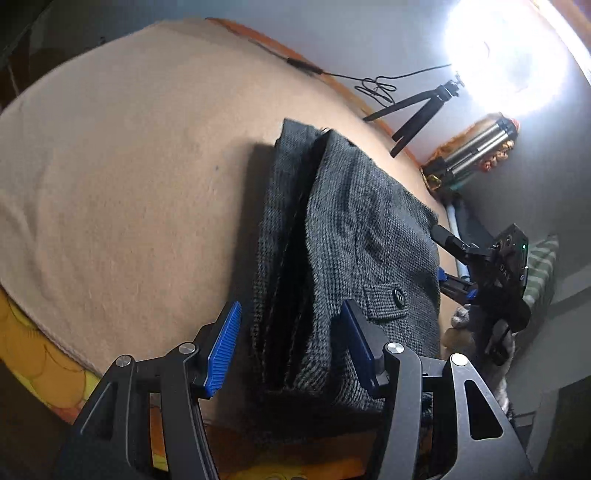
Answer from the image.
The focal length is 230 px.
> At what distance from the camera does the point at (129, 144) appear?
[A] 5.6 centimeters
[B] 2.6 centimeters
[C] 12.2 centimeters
[C] 12.2 centimeters
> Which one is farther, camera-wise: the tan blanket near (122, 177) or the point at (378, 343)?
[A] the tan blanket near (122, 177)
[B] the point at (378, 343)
[A] the tan blanket near (122, 177)
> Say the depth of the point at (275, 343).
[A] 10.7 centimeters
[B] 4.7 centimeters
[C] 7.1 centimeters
[A] 10.7 centimeters
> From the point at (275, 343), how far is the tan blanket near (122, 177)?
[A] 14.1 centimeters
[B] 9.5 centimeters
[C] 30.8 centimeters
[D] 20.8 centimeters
[A] 14.1 centimeters
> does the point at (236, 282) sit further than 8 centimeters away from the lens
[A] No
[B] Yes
[B] Yes
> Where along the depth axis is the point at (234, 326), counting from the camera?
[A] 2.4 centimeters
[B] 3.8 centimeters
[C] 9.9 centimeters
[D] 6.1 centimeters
[C] 9.9 centimeters
